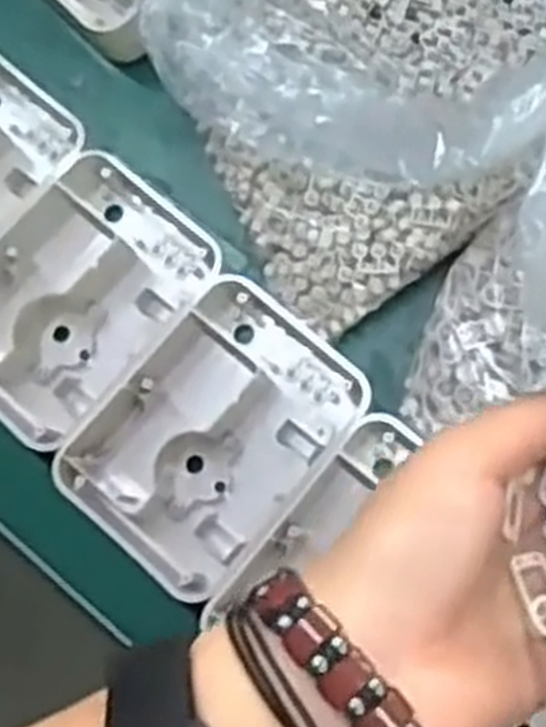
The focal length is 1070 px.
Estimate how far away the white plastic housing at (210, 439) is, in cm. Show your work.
Opposite edges: (305, 327), (120, 546)
True span ≈ 13.8 cm
Apparent span = √((305 - 120)² + (546 - 327)²) = 287 px
Distance from the camera = focal length × true span / apparent span = 1070 × 13.8 / 287 = 51.4 cm
